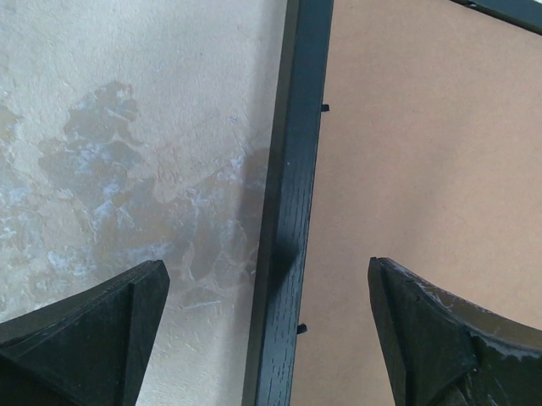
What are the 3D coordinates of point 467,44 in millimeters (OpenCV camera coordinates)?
(131, -105, 235)

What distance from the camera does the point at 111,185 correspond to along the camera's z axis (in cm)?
18.2

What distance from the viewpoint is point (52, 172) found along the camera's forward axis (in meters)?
0.175

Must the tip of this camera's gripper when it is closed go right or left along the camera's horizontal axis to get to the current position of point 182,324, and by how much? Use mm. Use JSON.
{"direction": "left", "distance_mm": 45}

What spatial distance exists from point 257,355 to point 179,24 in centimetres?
17.5

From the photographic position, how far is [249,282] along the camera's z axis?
20.1 centimetres

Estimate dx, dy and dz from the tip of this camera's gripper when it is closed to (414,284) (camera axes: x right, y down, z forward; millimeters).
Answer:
(45, -2, -40)

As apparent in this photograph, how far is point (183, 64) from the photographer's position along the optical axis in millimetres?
193

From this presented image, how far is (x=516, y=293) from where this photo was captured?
0.782 feet

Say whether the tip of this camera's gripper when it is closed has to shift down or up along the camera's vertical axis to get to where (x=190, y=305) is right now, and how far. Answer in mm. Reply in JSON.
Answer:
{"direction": "down", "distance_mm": 27}

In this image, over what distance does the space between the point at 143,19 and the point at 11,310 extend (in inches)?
6.06

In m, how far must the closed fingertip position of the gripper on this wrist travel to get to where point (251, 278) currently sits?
0.056

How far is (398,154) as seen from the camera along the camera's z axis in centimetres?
21.6

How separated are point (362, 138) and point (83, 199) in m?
0.151

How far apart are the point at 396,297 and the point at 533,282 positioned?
0.630 feet

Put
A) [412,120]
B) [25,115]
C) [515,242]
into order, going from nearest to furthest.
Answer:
[25,115]
[412,120]
[515,242]

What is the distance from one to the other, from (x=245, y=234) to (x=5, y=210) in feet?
0.368

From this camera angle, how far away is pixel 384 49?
8.46 inches

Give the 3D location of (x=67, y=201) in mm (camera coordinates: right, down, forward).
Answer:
(-97, -1, 177)

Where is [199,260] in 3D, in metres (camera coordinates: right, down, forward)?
(-0.037, 0.030, 0.193)

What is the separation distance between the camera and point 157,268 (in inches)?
5.56

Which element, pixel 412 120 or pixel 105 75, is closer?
pixel 105 75

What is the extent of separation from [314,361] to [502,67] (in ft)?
0.759

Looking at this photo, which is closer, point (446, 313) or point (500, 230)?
point (446, 313)

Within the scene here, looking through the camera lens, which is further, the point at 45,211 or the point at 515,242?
the point at 515,242

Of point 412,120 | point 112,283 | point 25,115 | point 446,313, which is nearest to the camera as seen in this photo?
point 446,313

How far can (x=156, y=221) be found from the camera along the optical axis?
188mm
